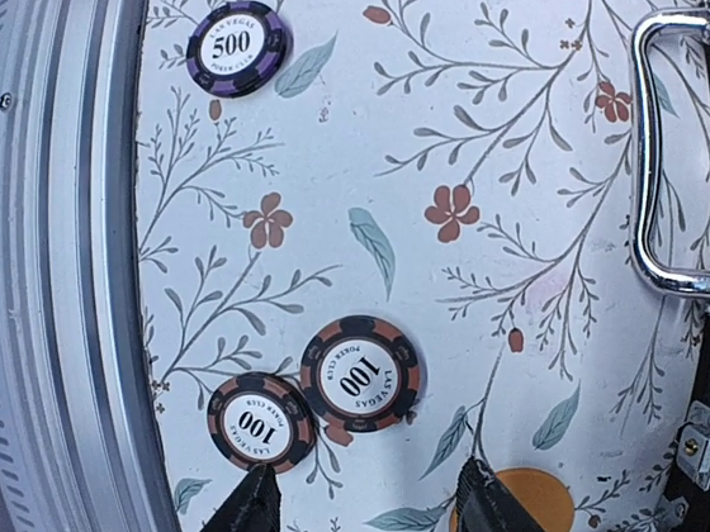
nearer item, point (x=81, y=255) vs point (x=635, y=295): Point (x=635, y=295).
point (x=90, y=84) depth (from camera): 16.1 centimeters.
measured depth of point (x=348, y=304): 14.5 centimeters.
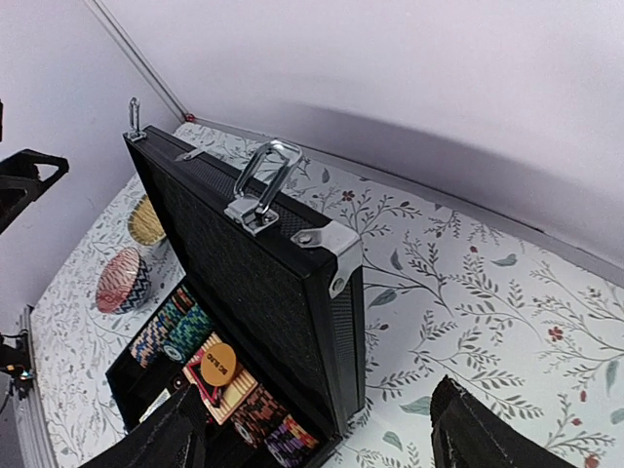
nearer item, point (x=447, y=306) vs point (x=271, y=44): Point (x=447, y=306).
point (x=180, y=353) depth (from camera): 36.7 centimeters.
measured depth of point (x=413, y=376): 27.8 centimeters.
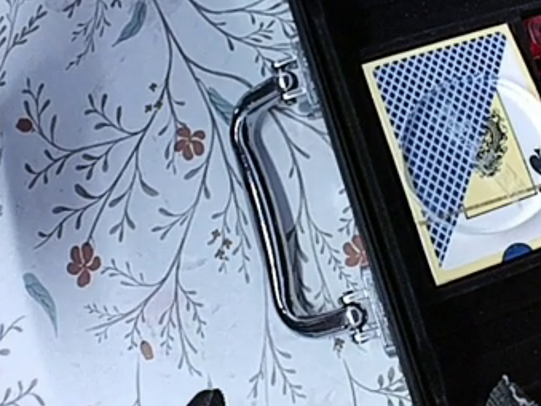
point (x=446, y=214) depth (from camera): 18.7 centimeters.
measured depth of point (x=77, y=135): 25.0 centimeters.
